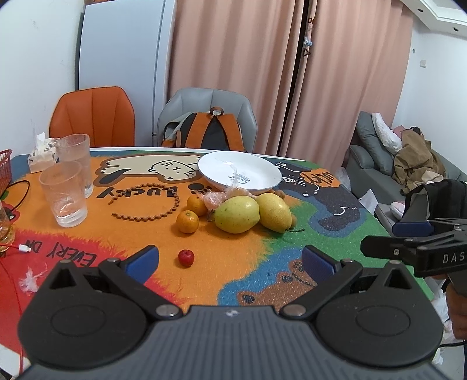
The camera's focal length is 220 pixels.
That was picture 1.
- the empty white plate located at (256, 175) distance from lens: 0.571 m
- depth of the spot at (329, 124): 1.849 m
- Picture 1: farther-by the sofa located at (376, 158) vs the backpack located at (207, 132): 0.899 m
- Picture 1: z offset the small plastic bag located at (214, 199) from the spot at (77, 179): 0.097 m
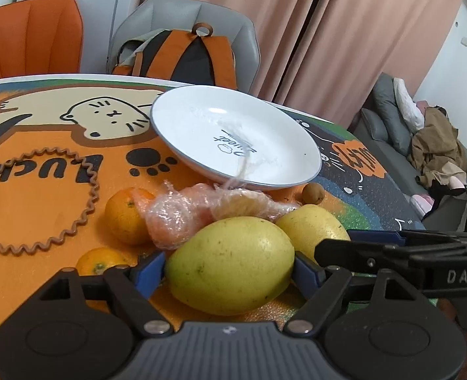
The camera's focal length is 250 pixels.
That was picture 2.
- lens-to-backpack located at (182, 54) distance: 0.593 m
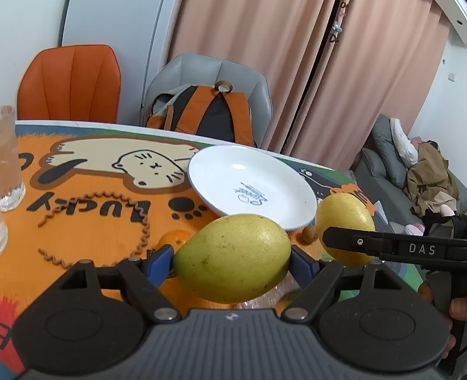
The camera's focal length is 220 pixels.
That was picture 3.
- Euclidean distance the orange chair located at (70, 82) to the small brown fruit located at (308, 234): 1.034 m
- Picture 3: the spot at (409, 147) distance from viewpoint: 1.573 m
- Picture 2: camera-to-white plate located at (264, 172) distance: 0.279 m
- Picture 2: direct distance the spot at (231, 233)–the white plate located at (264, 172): 0.163 m
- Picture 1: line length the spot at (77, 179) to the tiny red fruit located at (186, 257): 0.223 m
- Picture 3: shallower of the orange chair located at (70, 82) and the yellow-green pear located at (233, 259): The yellow-green pear
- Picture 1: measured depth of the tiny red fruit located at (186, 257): 0.299 m
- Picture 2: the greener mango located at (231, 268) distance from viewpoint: 0.117 m
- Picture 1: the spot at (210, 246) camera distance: 0.349 m
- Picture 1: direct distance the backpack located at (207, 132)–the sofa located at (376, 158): 1.814 m
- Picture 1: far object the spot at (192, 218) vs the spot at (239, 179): The spot at (239, 179)
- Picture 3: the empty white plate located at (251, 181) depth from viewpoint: 0.390 m
